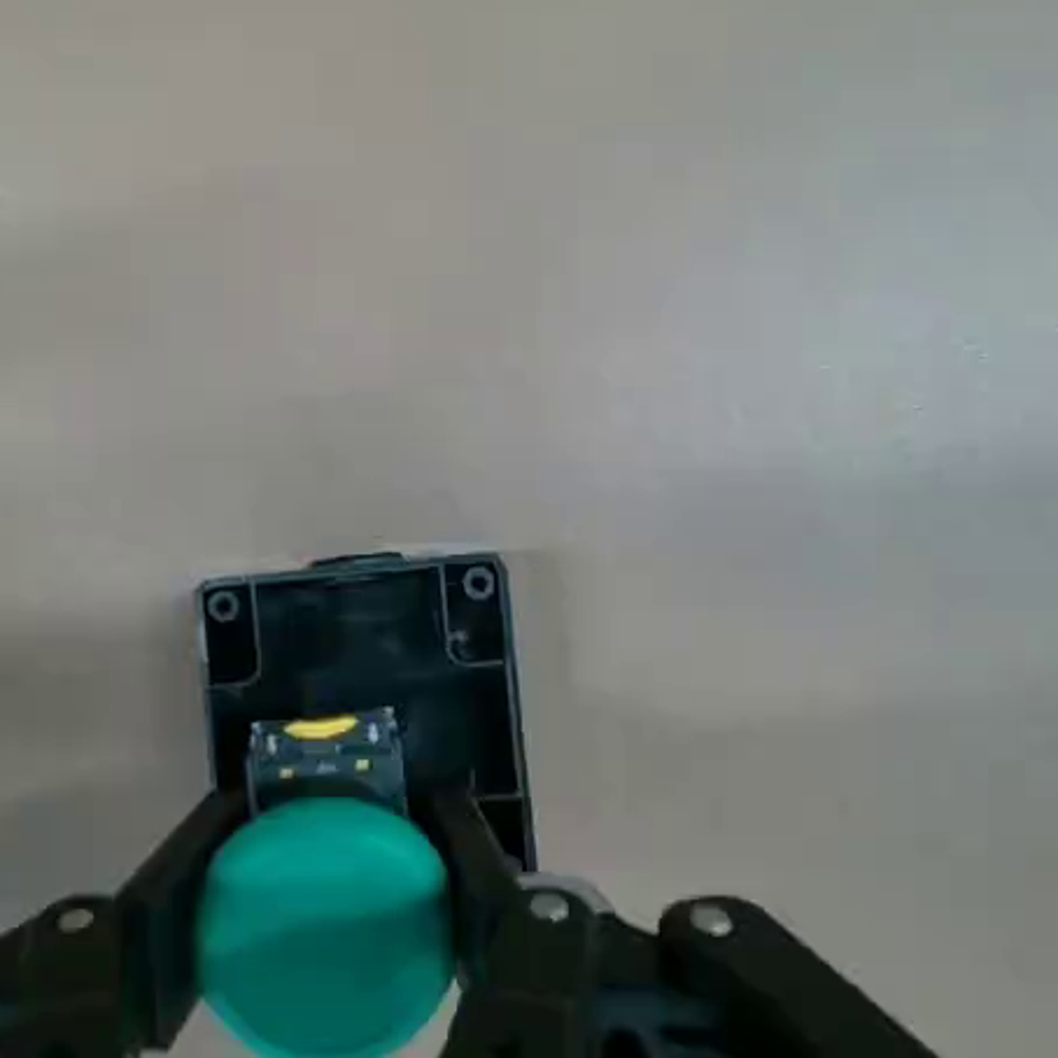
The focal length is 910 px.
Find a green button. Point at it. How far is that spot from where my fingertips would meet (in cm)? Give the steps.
Where the fingertips would meet: pixel (345, 818), depth ≈ 15.6 cm
Green button: pixel (322, 935), depth ≈ 13.0 cm
Ahead = object depth - fingertip depth = 13.0 - 15.6 = -2.6 cm
Right of the fingertips ≈ -0.2 cm
Down from the fingertips ≈ 0.8 cm
Total distance = sqrt(ahead^2 + right^2 + down^2) = sqrt((-2.6)^2 + (-0.2)^2 + 0.8^2) = 2.7 cm
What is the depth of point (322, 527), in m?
0.232
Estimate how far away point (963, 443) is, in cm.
22.0
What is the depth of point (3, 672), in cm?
23.8
